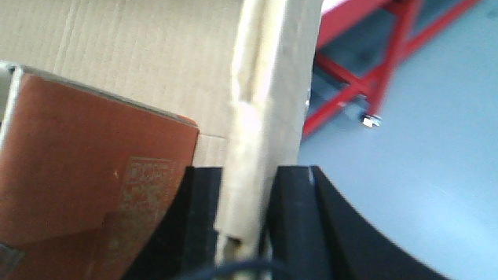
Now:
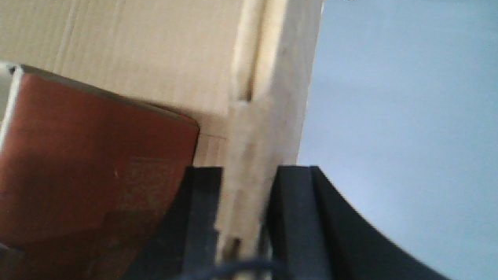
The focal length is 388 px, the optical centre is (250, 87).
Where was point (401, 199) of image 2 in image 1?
[401, 199]
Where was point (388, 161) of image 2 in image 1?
[387, 161]
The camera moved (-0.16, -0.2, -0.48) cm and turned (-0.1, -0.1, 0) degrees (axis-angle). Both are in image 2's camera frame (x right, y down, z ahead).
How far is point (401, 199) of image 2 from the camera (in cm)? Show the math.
Same point in image 1: (401, 199)
Lens distortion: small
With the camera's turn undone = (401, 199) rotated by (0.1, 0.1, 0) degrees = (402, 198)
Shift in x = 402 - 401 = 1 px, too small to triangulate
Depth ≈ 107.9 cm
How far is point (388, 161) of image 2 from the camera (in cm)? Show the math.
Same point in image 1: (387, 161)
Lens distortion: small
With the camera's turn undone = (387, 161) rotated by (0.1, 0.1, 0) degrees = (388, 160)
Shift in y = 160 - 161 = -1 px, too small to triangulate
Depth ≈ 111.5 cm
